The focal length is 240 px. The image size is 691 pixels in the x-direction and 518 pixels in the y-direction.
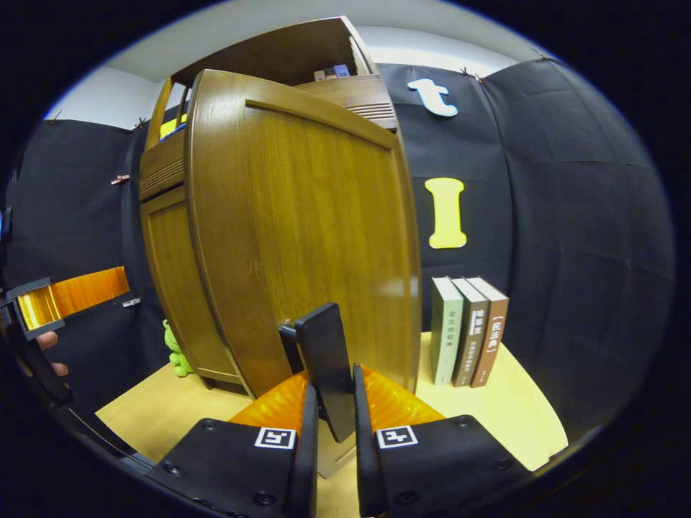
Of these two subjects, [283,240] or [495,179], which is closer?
[283,240]

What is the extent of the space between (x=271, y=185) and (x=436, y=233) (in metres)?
0.890

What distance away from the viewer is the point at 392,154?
0.931 feet

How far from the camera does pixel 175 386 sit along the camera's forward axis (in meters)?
0.496

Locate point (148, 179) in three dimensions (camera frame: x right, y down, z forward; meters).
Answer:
(-0.441, -0.211, 0.351)

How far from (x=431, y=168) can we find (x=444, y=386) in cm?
88.5

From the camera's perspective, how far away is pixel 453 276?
37.08 inches

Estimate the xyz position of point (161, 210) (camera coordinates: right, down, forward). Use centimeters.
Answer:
(-38.7, -12.1, 36.6)

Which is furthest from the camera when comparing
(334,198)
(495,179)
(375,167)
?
(495,179)

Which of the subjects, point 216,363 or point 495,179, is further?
point 495,179

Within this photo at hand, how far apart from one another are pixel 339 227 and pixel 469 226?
2.893 feet

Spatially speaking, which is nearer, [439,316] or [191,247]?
[191,247]

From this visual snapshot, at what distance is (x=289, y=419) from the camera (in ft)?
0.249

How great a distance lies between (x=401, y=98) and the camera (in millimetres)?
774

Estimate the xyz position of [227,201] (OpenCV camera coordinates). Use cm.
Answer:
(-6.5, -3.7, 11.3)

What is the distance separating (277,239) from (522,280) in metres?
1.092

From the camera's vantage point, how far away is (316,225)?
0.181 meters

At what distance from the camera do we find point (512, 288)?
890 mm

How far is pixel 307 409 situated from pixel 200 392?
700 mm

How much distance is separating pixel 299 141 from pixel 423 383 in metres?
0.648

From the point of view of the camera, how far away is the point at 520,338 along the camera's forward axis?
2.652 ft

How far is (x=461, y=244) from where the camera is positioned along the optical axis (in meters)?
0.913

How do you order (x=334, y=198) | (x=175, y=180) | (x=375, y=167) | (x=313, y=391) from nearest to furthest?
(x=313, y=391)
(x=334, y=198)
(x=375, y=167)
(x=175, y=180)
